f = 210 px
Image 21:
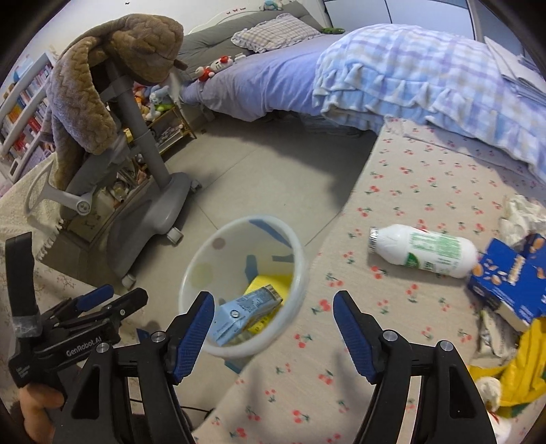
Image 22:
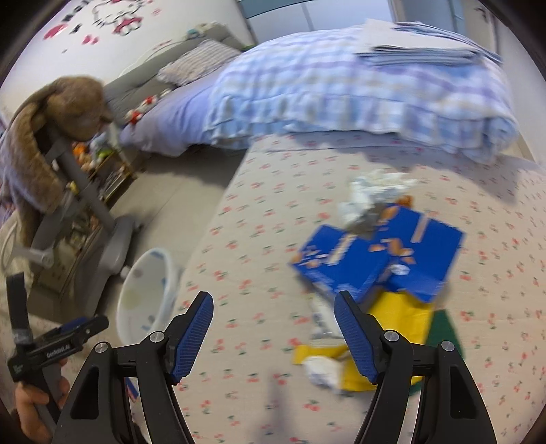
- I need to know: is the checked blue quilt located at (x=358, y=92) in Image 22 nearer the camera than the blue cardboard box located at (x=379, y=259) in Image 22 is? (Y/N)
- N
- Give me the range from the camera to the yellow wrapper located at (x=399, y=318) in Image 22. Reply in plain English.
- The yellow wrapper located at (x=399, y=318) in Image 22 lies at roughly 14.7 centimetres from the camera.
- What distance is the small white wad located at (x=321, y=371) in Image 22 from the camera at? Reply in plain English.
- The distance from the camera to the small white wad located at (x=321, y=371) in Image 22 is 14.6 centimetres.
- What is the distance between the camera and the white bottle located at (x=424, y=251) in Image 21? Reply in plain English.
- The z-distance from the camera to the white bottle located at (x=424, y=251) in Image 21 is 15.3 centimetres.
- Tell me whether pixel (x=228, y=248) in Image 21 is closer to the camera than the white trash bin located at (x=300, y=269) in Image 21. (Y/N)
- N
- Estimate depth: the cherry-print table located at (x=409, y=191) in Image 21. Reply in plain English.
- Looking through the camera, the cherry-print table located at (x=409, y=191) in Image 21 is about 22.2 centimetres away.
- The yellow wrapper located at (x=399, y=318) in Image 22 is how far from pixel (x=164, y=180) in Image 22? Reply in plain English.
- The distance from pixel (x=164, y=180) in Image 22 to the yellow wrapper located at (x=399, y=318) in Image 22 is 135.4 centimetres.
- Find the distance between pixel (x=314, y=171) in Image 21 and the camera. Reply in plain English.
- Seen from the camera, pixel (x=314, y=171) in Image 21 lies at a depth of 75.0 centimetres.
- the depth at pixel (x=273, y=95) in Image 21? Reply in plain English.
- Relative to the camera, pixel (x=273, y=95) in Image 21 sits at a depth of 64.1 centimetres.
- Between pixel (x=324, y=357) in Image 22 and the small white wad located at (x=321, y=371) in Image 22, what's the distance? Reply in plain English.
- Between pixel (x=324, y=357) in Image 22 and the small white wad located at (x=321, y=371) in Image 22, the distance is 1.3 centimetres.
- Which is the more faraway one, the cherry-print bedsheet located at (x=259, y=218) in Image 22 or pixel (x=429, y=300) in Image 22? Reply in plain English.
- From the camera's viewpoint, the farther of the cherry-print bedsheet located at (x=259, y=218) in Image 22 and pixel (x=429, y=300) in Image 22 is the cherry-print bedsheet located at (x=259, y=218) in Image 22.
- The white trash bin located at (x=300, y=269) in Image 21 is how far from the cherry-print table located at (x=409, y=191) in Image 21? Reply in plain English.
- The distance of the cherry-print table located at (x=409, y=191) in Image 21 from the white trash bin located at (x=300, y=269) in Image 21 is about 17.3 centimetres.
